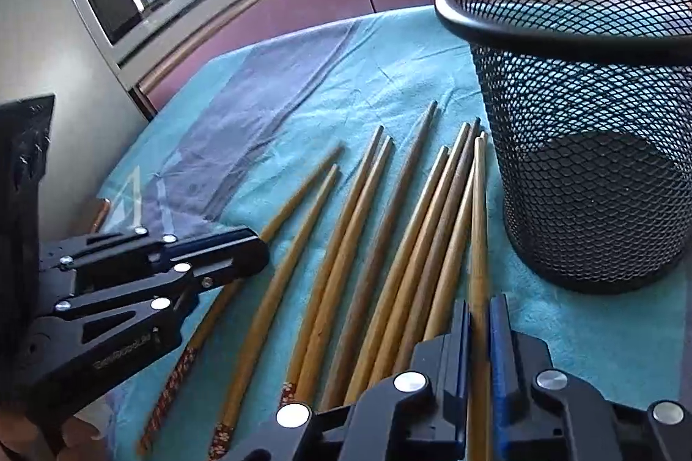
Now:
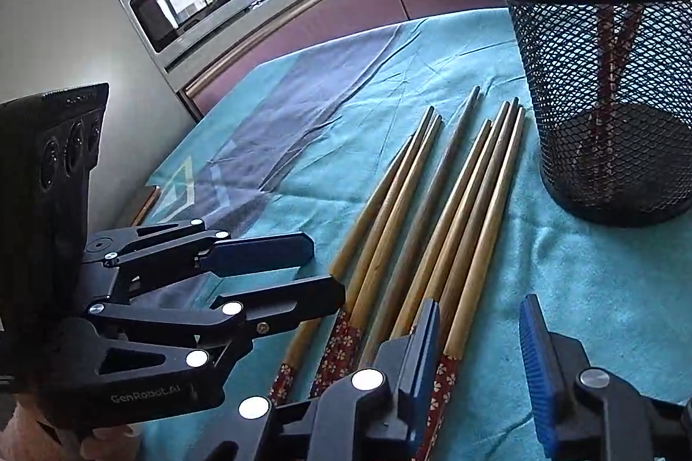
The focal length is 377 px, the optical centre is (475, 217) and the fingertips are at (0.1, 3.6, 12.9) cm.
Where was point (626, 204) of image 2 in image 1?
[601, 267]
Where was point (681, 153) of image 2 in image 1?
[667, 203]
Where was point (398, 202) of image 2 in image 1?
[343, 246]
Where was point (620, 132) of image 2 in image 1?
[595, 178]
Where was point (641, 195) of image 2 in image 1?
[619, 256]
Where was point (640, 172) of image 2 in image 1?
[618, 226]
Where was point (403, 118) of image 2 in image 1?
[352, 137]
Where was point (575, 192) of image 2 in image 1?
[542, 251]
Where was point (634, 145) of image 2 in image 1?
[611, 194]
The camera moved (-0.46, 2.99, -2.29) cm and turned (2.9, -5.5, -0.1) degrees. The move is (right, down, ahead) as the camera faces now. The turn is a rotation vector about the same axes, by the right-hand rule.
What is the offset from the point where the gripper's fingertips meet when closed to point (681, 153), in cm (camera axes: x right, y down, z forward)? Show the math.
Same point in image 1: (667, 203)
Lens distortion: too large to triangulate
Depth by eye ≈ 12.2 cm
Right of the camera ≈ 7.6 cm
Down from the camera ≈ -2.4 cm
From the fingertips = (right, down, depth) − fingertips = (7.6, -2.4, 12.2) − (0.1, 3.6, 12.9) = (7.5, -6.0, -0.7) cm
Is that point where the fingertips would close? no
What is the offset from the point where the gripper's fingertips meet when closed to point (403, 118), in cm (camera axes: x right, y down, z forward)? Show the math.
Same point in image 1: (352, 137)
Lens distortion: small
Corrected for the turn = (352, 137) rotated by (-2.9, 5.5, 0.1) degrees = (392, 158)
Parallax in y = 158 − 118 = 40 px
Pixels from centre = 158 − 217 = -59 px
Depth = (focal length × move down − pixels from centre × move ahead) ÷ parallax = (377 × 2.99 − (-59) × (-2.29)) ÷ 40 = (1127.23 − 135.11) ÷ 40 = 992.12 ÷ 40 = 24.8 cm
Right of the camera ≈ -5.0 cm
Down from the camera ≈ -6.8 cm
From the fingertips = (right, down, depth) − fingertips = (-5.0, -6.8, 24.8) − (0.1, 3.6, 12.9) = (-5.1, -10.4, 11.9) cm
Is that point where the fingertips would close? no
